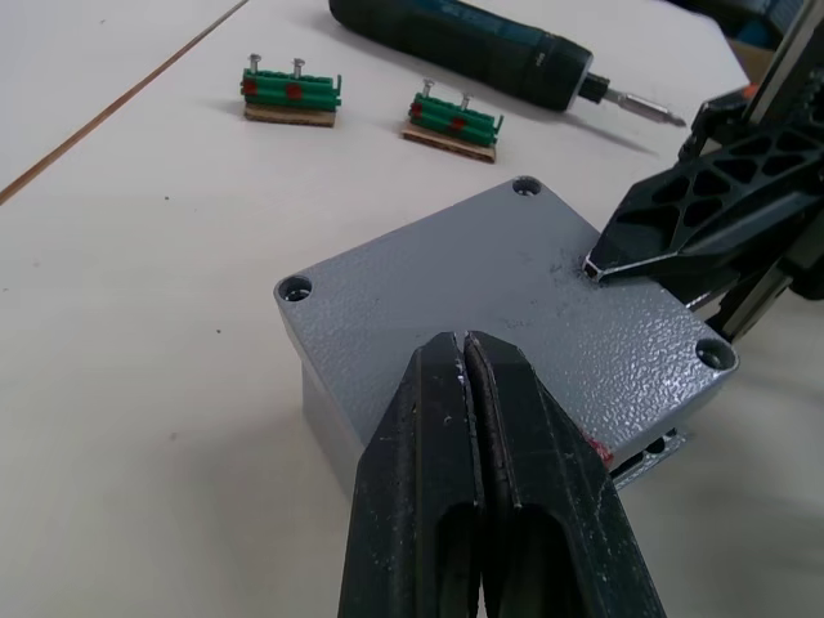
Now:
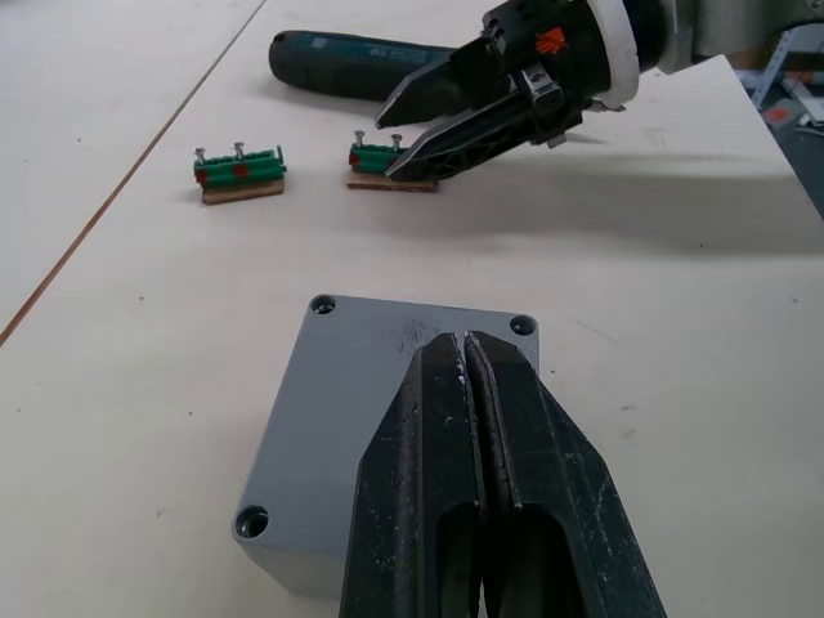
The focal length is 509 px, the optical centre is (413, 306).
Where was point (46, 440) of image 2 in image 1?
[39, 330]
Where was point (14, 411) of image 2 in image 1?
[0, 290]
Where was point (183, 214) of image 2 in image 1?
[219, 124]
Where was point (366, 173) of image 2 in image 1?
[424, 127]
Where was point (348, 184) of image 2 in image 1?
[403, 134]
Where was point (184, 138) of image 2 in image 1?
[226, 48]
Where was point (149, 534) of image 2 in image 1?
[160, 457]
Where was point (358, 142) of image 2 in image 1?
[424, 92]
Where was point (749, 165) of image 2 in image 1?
hidden
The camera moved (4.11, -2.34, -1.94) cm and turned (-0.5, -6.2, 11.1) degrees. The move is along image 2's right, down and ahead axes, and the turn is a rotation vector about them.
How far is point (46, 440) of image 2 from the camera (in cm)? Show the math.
In image 1: (39, 330)
Lens distortion: small
Corrected for the turn = (39, 330) rotated by (0.5, 6.2, -11.1) degrees = (128, 386)
Disparity in x = 128 − 46 = 82 px
Pixels from centre = 128 − 413 = -285 px
Depth = (focal length × move right − pixels from centre × move ahead) ÷ disparity = (509 × 4.11 − (-285) × (-1.94)) ÷ 82 = (2091.99 − 552.9) ÷ 82 = 1539.09 ÷ 82 = 18.8 cm
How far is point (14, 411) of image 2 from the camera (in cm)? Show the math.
In image 1: (0, 290)
Lens distortion: too large to triangulate
Depth by eye ≈ 19.4 cm
